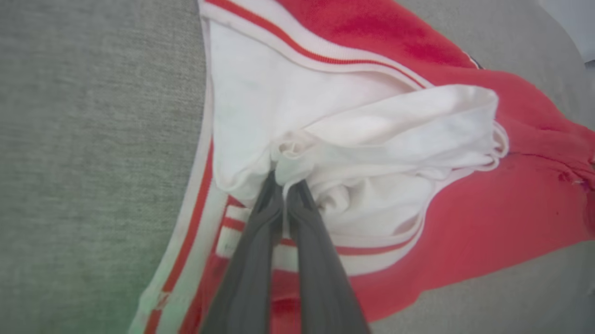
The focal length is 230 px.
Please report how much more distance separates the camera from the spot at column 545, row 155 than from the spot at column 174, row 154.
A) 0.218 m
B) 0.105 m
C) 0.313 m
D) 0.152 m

B)

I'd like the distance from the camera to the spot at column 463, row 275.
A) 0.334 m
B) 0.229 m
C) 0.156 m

C)

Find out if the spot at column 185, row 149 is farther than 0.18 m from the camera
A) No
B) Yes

A)

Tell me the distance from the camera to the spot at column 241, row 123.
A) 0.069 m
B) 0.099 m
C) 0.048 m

B)

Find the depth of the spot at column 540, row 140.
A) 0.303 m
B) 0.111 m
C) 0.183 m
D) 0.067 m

C)

